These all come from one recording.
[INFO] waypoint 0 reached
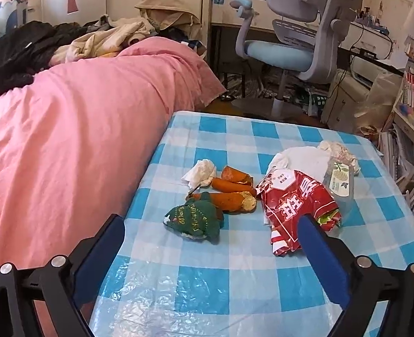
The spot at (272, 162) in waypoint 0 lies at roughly 321 mm from the camera.
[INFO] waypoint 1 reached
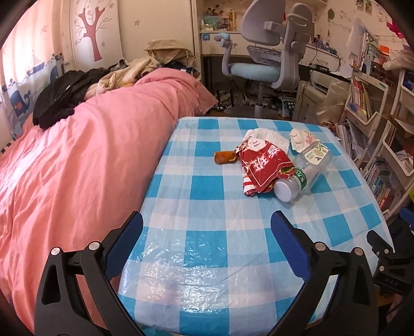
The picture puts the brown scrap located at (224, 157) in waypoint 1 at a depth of 308 mm.
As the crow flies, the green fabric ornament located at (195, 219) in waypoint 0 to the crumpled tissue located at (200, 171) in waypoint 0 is 90 mm.
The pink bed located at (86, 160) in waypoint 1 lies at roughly 257 mm from the camera.
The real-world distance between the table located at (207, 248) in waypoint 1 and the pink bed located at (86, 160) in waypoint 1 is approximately 283 mm.
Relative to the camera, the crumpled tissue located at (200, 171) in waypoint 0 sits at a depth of 319 mm.
